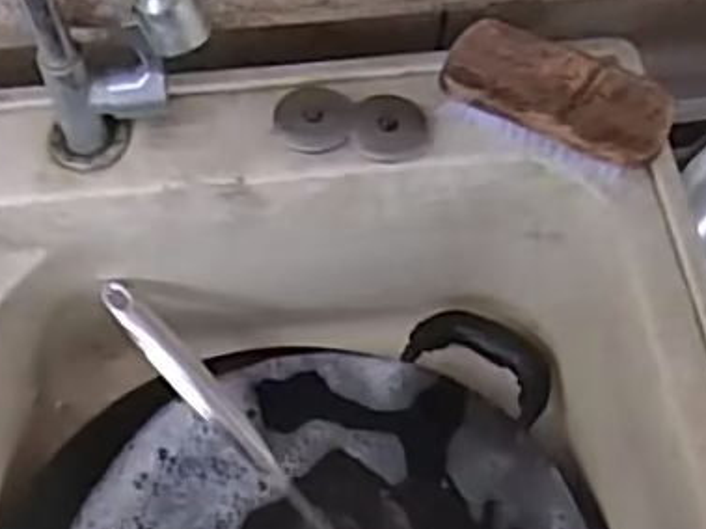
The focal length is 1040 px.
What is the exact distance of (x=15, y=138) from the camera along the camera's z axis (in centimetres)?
60.7

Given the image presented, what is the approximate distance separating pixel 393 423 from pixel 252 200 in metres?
0.177

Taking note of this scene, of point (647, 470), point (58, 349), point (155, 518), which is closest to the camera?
point (647, 470)

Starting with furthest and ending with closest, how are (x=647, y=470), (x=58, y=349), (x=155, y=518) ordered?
1. (x=58, y=349)
2. (x=155, y=518)
3. (x=647, y=470)

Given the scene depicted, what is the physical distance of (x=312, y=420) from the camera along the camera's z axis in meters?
0.680

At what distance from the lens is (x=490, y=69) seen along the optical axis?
0.607 metres

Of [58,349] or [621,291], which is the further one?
[58,349]

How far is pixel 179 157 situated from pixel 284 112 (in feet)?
0.219

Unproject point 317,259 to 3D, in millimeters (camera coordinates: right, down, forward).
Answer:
(-23, -3, 677)

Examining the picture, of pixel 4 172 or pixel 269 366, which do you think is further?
pixel 269 366

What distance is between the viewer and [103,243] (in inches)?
24.92

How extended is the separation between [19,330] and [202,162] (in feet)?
0.512

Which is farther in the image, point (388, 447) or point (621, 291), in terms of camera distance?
point (388, 447)

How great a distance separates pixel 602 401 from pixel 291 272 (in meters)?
0.212

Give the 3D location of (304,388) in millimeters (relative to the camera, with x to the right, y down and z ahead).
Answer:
(-32, 82, 691)

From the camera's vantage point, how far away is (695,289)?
575mm

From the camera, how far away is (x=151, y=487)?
2.173 feet

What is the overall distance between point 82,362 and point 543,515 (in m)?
0.329

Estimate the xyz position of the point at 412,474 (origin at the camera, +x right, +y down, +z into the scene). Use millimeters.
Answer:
(38, 132, 665)

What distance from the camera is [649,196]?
1.967 ft

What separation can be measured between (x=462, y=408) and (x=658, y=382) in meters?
0.159

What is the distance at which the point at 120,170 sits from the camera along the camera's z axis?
604 millimetres

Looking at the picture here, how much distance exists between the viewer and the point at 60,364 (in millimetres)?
725
